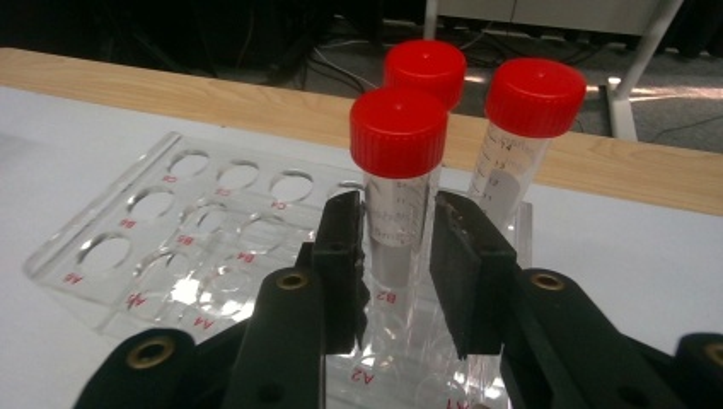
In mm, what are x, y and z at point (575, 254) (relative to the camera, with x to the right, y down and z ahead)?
(118, 28, 203)

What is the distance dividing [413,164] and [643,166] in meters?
0.29

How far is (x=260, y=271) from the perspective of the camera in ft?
0.40

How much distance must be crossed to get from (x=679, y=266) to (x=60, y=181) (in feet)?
1.27

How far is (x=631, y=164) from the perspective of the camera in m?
0.28

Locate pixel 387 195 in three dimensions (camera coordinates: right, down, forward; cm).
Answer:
(0.5, -0.2, 7.1)

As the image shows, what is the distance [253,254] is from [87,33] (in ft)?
5.06

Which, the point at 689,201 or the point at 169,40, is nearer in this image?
the point at 689,201

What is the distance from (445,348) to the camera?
0.334ft

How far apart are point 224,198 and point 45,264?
0.06 m

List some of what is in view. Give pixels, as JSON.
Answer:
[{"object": "clear plastic rack", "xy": [171, 230]}]

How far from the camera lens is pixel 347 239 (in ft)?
0.24

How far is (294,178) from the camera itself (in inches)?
5.87

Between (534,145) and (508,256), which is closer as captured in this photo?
(508,256)

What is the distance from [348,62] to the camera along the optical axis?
1.71 meters

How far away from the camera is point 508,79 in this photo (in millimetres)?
86

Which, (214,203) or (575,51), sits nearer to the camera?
(214,203)

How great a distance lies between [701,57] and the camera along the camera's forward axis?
5.277ft
